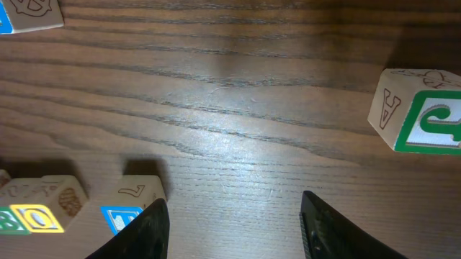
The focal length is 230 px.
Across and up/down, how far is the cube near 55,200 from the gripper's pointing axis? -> Shift 12.3 cm left and 4.3 cm down.
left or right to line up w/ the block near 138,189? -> left
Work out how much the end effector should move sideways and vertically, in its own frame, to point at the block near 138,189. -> Go 6.2 cm left and 3.4 cm down.
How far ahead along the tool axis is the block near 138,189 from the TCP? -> 5.6 cm forward.
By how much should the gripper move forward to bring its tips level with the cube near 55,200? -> Around 5.5 cm to go.
